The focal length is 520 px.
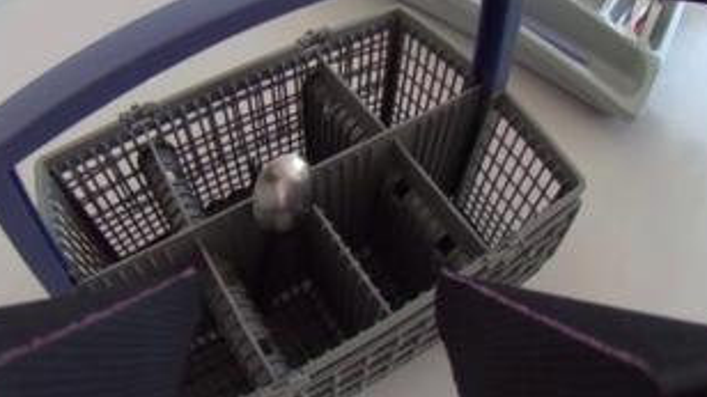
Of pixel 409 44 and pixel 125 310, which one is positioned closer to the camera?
pixel 125 310

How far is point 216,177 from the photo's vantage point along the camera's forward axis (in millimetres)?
278

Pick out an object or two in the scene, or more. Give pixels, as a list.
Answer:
- grey mesh plastic cutlery basket (519, 193)

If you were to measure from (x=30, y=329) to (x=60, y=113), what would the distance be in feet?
0.273

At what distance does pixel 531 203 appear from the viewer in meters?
0.273

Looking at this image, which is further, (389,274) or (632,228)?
(632,228)

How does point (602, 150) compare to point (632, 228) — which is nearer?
point (632, 228)

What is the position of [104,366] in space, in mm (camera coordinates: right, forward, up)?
(-34, 65, -24)

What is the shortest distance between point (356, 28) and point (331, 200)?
9.7cm

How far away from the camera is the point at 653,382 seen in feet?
0.146

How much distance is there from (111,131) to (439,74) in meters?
0.178

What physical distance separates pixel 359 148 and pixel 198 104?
0.282 feet

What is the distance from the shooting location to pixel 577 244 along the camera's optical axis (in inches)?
13.41

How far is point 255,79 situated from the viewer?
0.259m

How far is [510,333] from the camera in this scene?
77 mm

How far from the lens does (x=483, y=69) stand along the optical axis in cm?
24.3

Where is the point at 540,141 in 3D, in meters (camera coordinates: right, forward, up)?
(0.091, 0.241, 0.026)

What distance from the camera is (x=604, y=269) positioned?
330 millimetres
